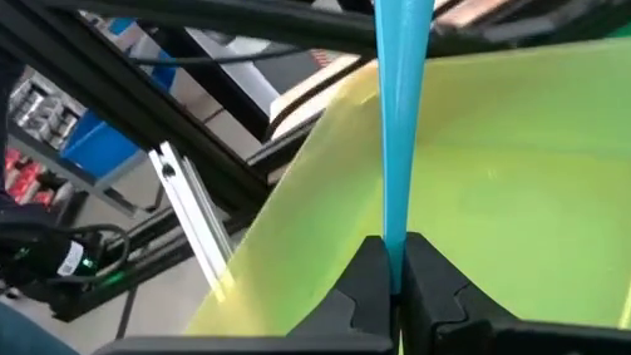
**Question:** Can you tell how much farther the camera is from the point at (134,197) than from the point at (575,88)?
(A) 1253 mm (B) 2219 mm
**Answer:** B

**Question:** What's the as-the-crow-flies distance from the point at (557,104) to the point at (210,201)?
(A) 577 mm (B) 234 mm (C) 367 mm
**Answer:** B

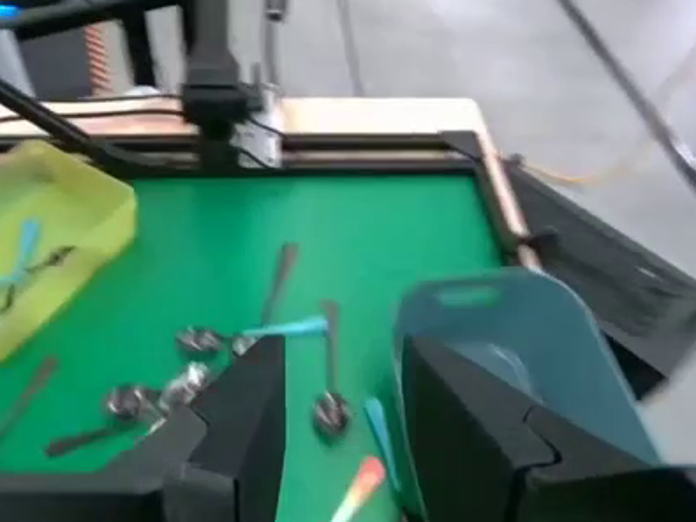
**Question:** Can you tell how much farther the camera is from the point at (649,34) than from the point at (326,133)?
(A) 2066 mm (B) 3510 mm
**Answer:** A

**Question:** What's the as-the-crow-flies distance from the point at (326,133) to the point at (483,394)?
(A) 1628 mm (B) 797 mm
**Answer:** B

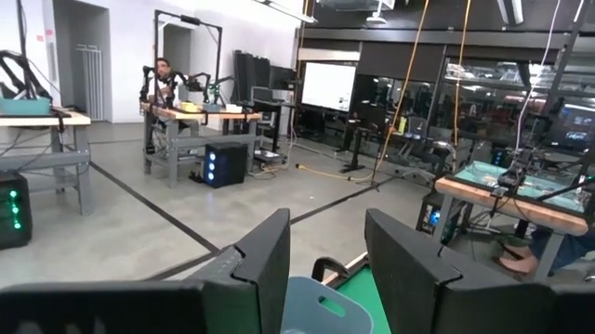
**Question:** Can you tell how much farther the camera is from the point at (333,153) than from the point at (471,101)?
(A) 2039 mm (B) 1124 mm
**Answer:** B

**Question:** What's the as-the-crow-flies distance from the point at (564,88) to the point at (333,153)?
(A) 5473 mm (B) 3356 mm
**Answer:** B

